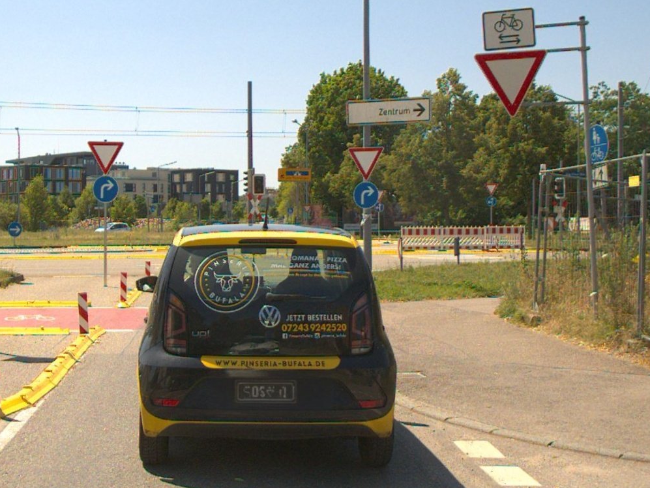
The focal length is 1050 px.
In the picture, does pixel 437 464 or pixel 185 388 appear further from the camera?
pixel 437 464

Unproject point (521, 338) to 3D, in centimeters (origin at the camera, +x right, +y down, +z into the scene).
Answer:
(229, 105, 1267)

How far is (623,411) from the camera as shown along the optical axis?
27.8 ft

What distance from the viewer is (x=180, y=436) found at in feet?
19.8

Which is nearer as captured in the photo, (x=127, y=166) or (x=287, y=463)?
(x=287, y=463)

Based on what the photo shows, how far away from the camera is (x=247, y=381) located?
604 centimetres

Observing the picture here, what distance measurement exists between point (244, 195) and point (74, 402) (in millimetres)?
42533

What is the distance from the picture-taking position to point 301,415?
603cm

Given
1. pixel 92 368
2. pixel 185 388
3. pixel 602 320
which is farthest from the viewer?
pixel 602 320

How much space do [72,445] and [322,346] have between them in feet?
10.2

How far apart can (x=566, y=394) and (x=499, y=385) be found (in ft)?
2.23

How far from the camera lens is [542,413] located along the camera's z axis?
8.57 metres

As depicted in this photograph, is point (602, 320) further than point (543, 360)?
Yes

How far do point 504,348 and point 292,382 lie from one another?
19.7ft

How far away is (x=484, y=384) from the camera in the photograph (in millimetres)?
9723

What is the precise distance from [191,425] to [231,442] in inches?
12.3

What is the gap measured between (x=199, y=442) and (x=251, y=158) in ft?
181

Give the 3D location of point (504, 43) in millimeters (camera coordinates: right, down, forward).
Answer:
(2171, -2331, 13094)

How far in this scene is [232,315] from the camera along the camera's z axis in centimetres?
612

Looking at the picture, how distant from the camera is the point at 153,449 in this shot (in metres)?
6.04

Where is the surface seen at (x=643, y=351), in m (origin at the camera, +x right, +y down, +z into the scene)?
(3.13, 1.01, 10.82)

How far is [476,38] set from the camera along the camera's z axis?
41.9ft

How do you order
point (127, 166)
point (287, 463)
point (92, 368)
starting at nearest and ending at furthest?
point (287, 463) < point (92, 368) < point (127, 166)
